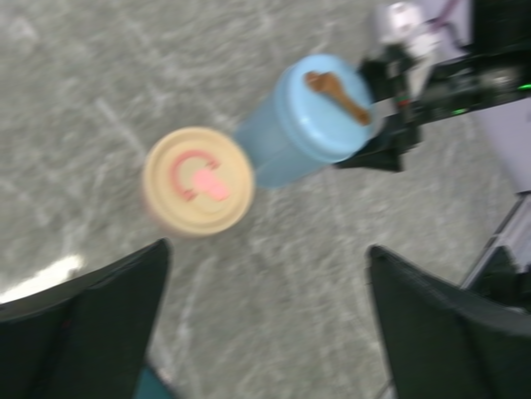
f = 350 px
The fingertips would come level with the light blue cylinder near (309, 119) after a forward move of 18.8 centimetres.
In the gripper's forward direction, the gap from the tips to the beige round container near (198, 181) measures 17.1 centimetres.
